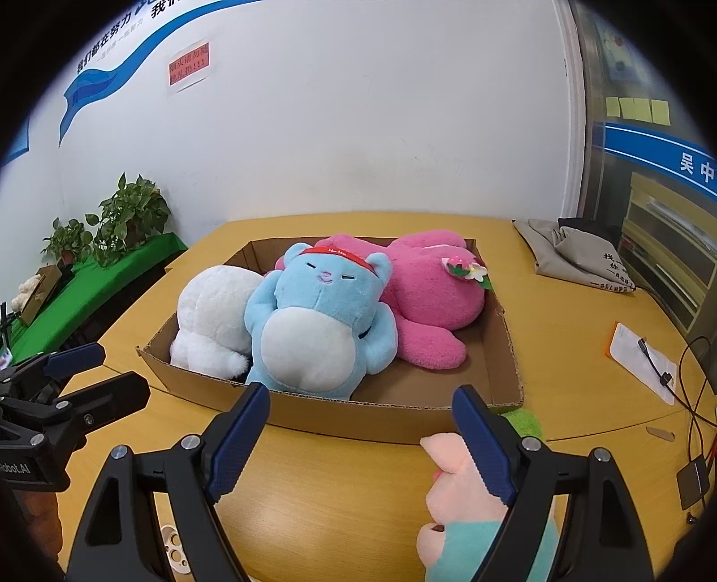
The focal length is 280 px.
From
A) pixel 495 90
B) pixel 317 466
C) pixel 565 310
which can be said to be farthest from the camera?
pixel 495 90

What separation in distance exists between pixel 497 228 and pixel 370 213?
0.416 meters

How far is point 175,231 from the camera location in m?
1.056

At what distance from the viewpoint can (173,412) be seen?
295mm

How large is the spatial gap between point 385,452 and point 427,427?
6.0cm

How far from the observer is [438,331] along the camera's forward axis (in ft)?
1.085

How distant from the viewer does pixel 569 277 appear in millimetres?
479

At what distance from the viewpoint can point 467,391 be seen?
3.85 inches

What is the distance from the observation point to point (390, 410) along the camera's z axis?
213 mm

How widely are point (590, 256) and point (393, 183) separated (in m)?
0.629

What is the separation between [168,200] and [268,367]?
1198 mm

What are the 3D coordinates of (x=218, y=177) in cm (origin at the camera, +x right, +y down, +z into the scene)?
(-55.5, -51.7, 88.0)

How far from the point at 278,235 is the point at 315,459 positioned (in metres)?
0.677

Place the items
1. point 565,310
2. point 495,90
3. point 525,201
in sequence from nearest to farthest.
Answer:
1. point 565,310
2. point 495,90
3. point 525,201

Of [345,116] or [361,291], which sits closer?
[361,291]

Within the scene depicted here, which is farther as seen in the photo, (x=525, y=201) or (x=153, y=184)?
(x=153, y=184)

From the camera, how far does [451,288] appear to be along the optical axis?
0.319 meters

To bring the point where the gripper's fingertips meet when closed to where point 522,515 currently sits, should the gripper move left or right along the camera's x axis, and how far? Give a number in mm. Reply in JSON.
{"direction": "right", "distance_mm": 36}

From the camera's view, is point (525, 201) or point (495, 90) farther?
point (525, 201)

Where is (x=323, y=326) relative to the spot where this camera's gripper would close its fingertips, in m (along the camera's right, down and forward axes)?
(-0.035, -0.021, 0.124)

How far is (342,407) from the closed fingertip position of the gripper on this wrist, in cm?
10.5

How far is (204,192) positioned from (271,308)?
96.0cm

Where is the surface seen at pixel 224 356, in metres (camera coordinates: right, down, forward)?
(-0.160, 0.055, 0.293)

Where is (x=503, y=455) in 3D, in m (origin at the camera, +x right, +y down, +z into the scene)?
(0.041, 0.042, 0.063)

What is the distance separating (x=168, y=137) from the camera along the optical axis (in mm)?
777

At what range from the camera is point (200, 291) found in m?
0.299

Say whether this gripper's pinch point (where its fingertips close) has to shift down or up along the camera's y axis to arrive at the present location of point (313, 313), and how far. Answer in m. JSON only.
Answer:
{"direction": "up", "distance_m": 0.033}
